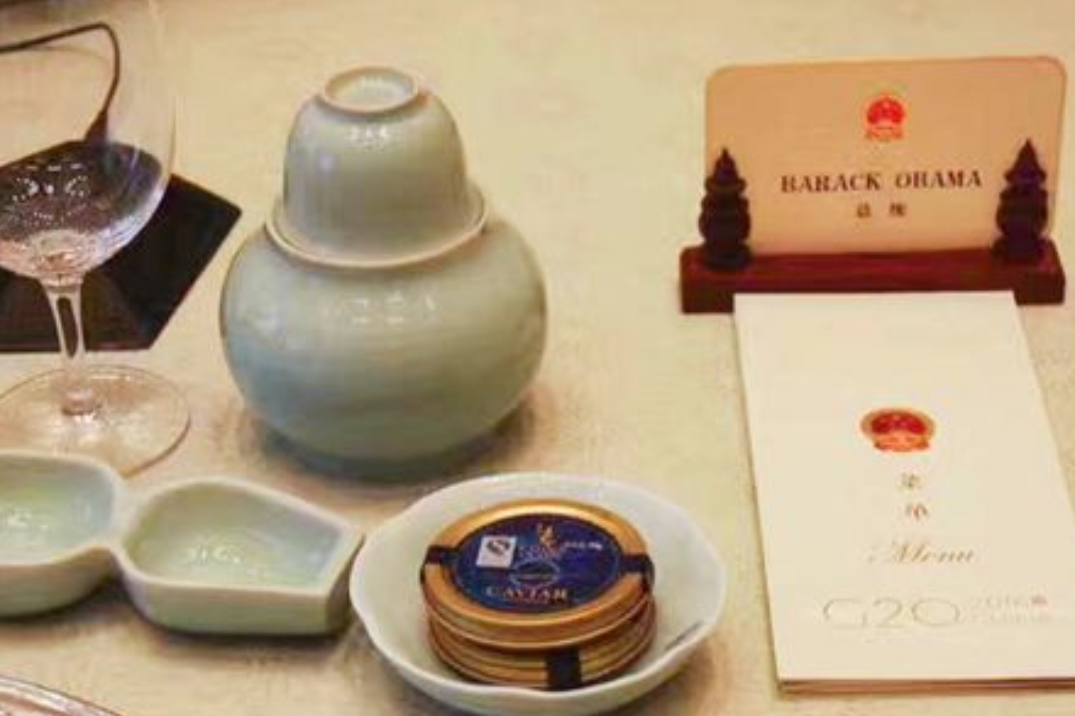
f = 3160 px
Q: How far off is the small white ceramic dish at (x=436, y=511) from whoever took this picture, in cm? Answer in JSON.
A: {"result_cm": 92.1}
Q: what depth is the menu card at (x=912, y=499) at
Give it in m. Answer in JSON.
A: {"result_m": 0.947}
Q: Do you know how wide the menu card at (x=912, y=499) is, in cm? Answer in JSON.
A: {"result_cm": 9.3}
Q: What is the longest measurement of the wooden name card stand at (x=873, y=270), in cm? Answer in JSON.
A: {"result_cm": 12.3}
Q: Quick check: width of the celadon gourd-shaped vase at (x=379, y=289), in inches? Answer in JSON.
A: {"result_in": 3.7}
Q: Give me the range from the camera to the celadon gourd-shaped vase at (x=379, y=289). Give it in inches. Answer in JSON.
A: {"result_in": 36.9}
